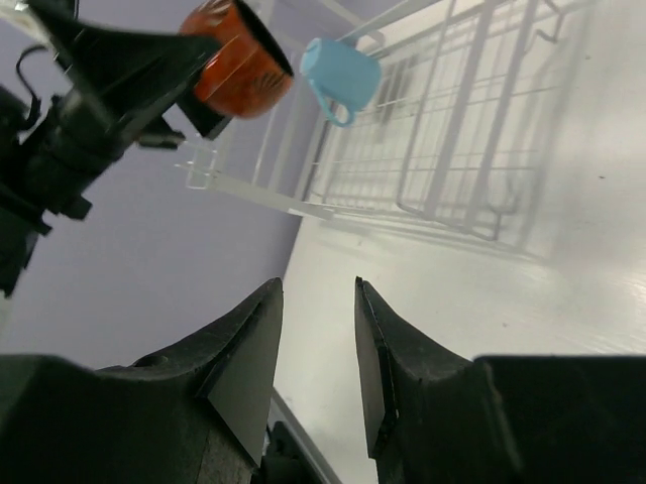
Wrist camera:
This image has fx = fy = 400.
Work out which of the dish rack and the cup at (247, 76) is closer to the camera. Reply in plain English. I'd say the cup.
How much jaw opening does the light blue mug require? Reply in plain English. Around 114 mm across.
